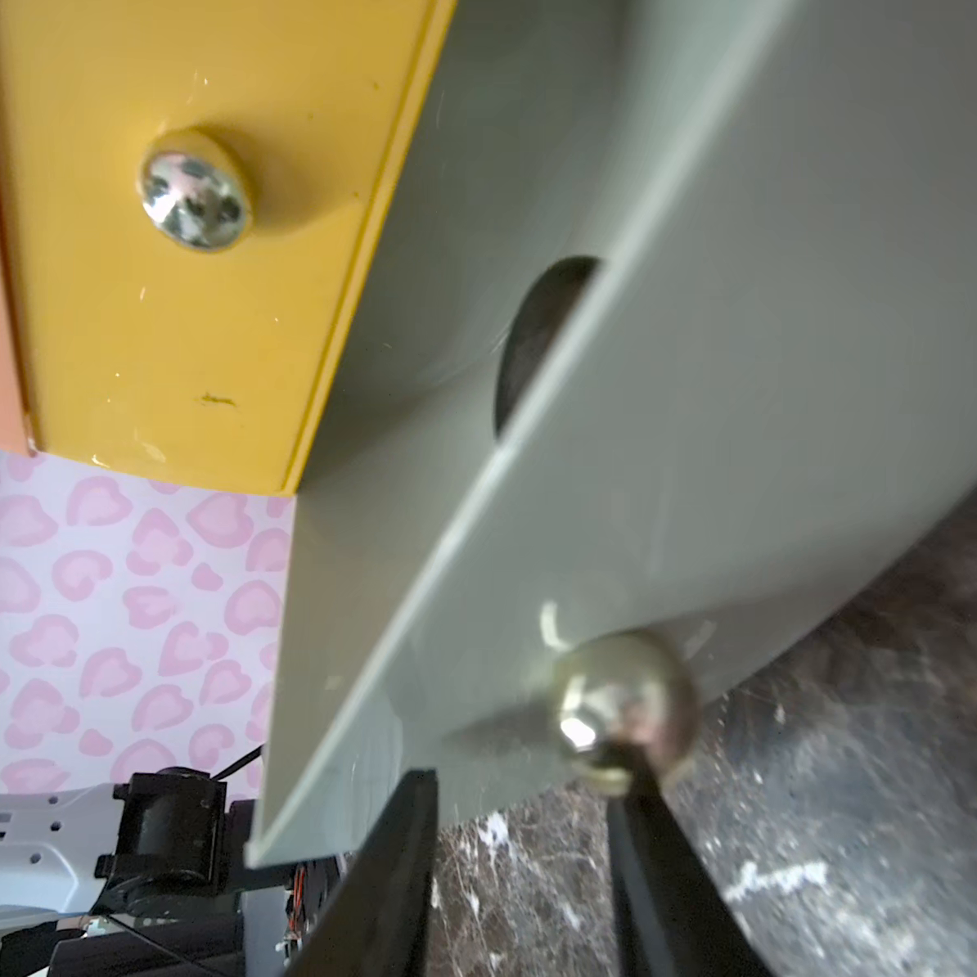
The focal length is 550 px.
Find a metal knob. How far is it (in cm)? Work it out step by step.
Position in the image: (195, 191)
Edges: (165, 235), (227, 150)
Span in pixels = sqrt((227 - 165)^2 + (235 - 150)^2) = 105 px
Real span: about 2.2 cm
Distance from the camera = focal length * real span / span in pixels = 550 * 2.2 / 105 = 11.5 cm
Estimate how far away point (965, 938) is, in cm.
9.4
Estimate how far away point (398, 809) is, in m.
0.081
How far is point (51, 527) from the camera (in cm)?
63.2
